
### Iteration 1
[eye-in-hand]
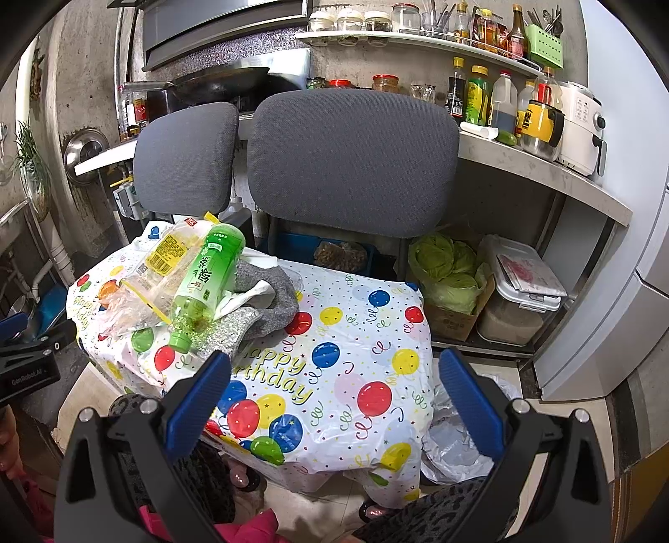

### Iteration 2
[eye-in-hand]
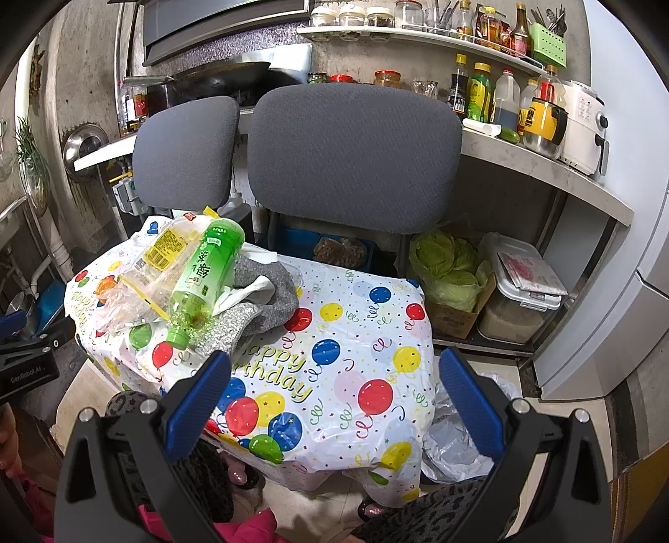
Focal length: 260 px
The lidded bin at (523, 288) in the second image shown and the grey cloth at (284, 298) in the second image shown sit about 66.8 cm from each other.
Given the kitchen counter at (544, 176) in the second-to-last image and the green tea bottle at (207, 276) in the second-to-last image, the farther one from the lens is the kitchen counter.
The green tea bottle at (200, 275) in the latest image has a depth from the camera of 31.1 cm.
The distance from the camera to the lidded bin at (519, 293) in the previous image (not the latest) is 62.2 cm.
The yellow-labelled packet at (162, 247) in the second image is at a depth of 35.0 cm.
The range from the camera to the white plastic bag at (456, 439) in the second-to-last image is 43.4 cm.
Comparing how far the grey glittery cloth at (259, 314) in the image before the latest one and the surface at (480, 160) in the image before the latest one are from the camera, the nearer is the grey glittery cloth at (259, 314) in the image before the latest one.
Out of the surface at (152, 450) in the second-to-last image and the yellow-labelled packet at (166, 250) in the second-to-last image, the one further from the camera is the yellow-labelled packet at (166, 250) in the second-to-last image.
